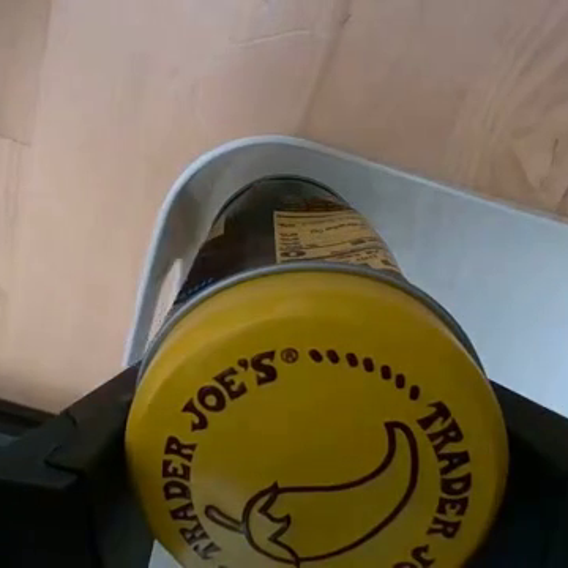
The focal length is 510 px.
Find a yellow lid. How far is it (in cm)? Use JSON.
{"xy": [316, 439], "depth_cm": 6.1}
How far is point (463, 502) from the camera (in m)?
0.06
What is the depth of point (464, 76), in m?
0.17
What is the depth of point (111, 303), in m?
0.20
